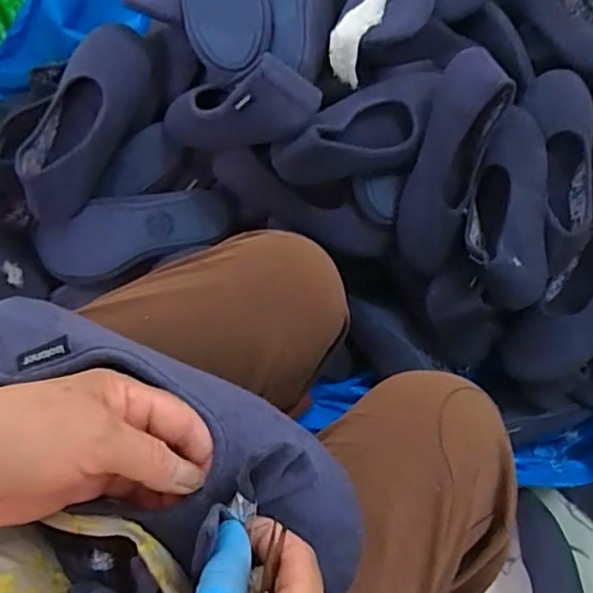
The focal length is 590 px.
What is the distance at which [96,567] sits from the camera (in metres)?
0.31

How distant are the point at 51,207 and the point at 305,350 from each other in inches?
19.11

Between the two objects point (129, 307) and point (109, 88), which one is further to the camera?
point (109, 88)

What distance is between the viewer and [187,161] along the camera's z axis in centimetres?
79.4

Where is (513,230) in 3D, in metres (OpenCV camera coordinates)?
(0.248, -0.075, 0.675)

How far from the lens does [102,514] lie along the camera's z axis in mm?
305

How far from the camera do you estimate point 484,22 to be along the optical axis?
80.1 centimetres

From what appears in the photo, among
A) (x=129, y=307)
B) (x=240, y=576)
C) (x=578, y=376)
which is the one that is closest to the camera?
(x=240, y=576)

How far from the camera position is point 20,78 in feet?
3.29

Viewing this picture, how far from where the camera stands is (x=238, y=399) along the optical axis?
1.115ft

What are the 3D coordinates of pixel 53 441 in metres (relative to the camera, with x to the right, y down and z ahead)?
(-0.102, 0.061, 0.251)

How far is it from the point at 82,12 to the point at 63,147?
45.9 centimetres

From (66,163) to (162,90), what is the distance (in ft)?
0.54

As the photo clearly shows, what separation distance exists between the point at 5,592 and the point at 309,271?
0.25 metres

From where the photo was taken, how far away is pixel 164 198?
0.77 meters

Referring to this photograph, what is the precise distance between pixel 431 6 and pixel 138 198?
0.43 m

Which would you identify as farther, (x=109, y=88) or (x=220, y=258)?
(x=109, y=88)

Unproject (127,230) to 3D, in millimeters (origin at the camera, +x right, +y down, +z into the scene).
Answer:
(-216, -83, 771)

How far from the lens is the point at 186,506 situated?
0.972 feet

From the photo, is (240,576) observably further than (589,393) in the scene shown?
No

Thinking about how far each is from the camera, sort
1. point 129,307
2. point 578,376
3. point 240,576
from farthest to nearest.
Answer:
point 578,376 > point 129,307 > point 240,576

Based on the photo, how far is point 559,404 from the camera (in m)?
0.77

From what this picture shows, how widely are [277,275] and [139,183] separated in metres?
0.47
